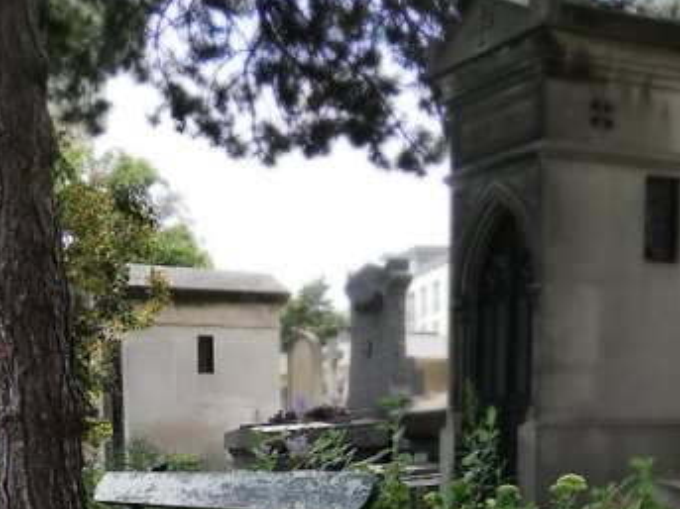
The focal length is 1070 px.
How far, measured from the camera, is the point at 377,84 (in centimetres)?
1232

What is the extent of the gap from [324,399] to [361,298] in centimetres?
741

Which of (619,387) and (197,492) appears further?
(619,387)

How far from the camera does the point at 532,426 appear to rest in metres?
7.24

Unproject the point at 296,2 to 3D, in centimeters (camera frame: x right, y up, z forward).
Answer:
(-48, 276, 1178)

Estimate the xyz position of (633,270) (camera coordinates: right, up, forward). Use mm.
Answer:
(2031, -114, 7691)

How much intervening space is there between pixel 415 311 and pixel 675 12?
6010 centimetres

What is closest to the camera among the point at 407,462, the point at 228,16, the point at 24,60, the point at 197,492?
the point at 197,492

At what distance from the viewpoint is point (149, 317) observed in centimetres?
1198

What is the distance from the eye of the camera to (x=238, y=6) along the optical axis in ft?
39.0

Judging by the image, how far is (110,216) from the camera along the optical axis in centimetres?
1116

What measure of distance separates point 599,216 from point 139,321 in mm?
5886

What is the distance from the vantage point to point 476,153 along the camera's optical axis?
8.06 meters

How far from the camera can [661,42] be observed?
25.6 ft

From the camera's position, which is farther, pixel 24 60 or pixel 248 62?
pixel 248 62

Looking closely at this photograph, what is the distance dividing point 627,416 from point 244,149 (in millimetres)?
6786

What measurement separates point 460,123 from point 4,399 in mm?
4008

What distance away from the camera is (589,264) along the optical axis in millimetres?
7524

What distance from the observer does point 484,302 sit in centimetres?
816

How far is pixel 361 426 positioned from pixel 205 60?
4765 millimetres

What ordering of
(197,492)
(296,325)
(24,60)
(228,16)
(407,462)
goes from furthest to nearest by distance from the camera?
(296,325) > (228,16) > (24,60) > (407,462) > (197,492)

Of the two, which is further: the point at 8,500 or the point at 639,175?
the point at 639,175

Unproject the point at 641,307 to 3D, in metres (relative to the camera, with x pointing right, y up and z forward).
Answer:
(2.10, -0.38, 7.73)
